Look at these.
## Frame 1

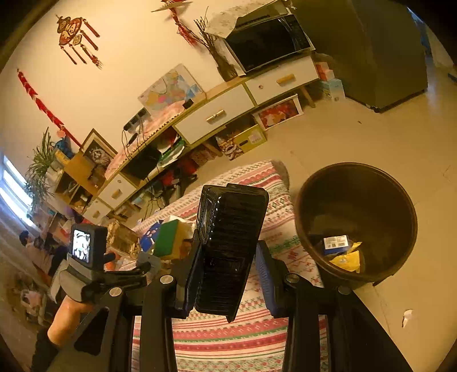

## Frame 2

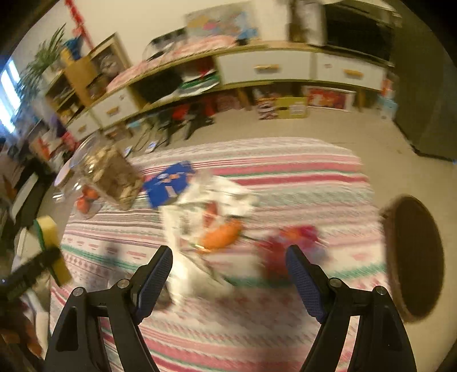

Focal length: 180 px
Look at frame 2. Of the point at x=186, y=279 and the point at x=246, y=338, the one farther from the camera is the point at x=186, y=279.
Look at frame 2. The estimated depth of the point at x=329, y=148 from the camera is 0.29 m.
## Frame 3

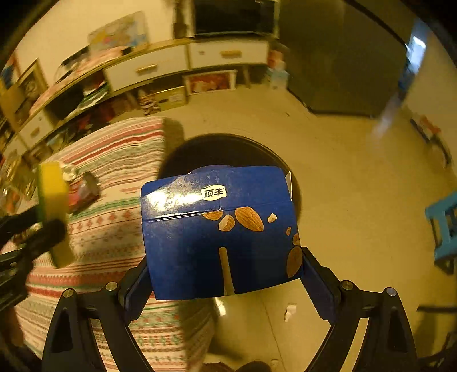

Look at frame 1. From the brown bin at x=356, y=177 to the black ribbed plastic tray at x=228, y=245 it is 0.36 m.
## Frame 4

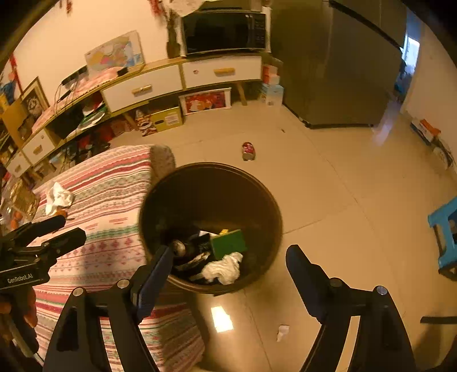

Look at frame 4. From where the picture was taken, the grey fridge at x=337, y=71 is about 0.59 m away.
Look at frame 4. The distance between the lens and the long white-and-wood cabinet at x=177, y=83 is 0.80 m.
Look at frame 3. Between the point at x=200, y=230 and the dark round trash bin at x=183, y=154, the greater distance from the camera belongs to the dark round trash bin at x=183, y=154.
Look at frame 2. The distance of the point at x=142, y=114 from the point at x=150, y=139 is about 0.19 m.
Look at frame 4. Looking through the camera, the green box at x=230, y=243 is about 0.46 m away.
